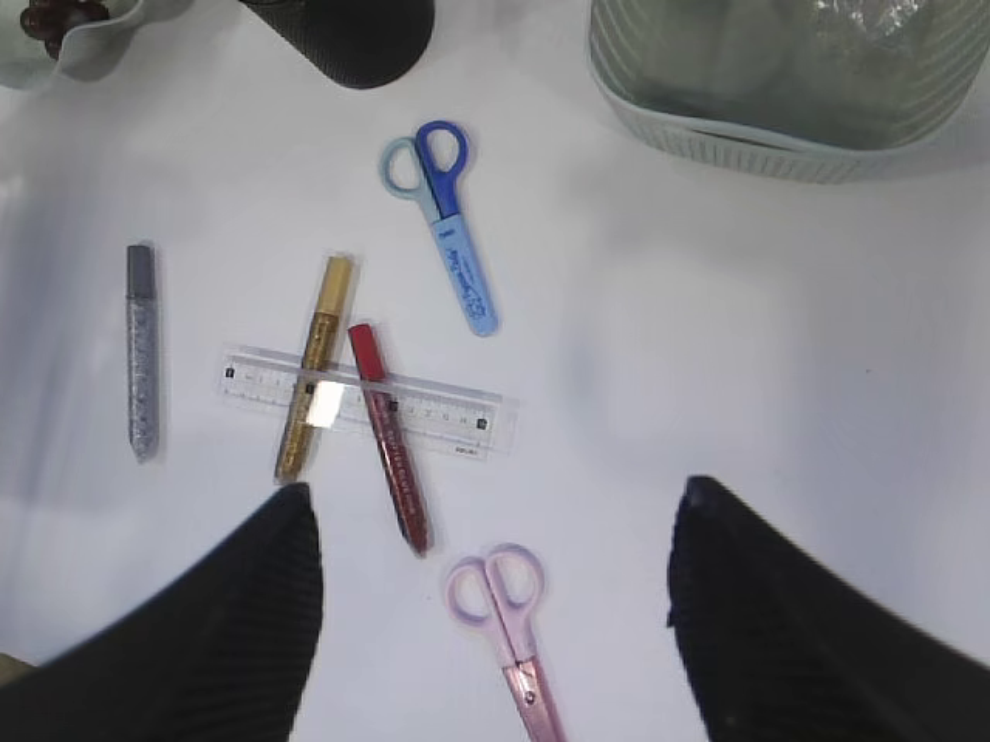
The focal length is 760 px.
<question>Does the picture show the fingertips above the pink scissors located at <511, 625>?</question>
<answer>yes</answer>
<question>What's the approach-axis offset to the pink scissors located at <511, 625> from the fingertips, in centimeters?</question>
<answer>19.4 cm</answer>
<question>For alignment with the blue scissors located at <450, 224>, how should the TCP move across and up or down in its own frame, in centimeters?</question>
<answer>1.6 cm left and 4.0 cm down</answer>
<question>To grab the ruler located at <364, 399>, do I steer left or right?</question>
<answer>left</answer>
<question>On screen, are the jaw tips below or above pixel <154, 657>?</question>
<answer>above</answer>
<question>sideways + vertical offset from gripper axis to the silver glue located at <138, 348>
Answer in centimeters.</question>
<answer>20.3 cm left and 11.8 cm down</answer>
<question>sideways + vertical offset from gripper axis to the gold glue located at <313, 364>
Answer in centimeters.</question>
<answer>9.4 cm left and 11.3 cm down</answer>
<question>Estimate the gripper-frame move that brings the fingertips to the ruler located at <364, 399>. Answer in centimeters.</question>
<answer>6.5 cm left, 12.8 cm down and 26.7 cm forward</answer>
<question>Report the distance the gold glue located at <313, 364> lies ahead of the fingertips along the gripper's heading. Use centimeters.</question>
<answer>28.2 cm</answer>
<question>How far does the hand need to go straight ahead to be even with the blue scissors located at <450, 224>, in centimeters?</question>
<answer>30.3 cm</answer>
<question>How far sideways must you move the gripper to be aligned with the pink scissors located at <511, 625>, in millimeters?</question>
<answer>13 mm right</answer>
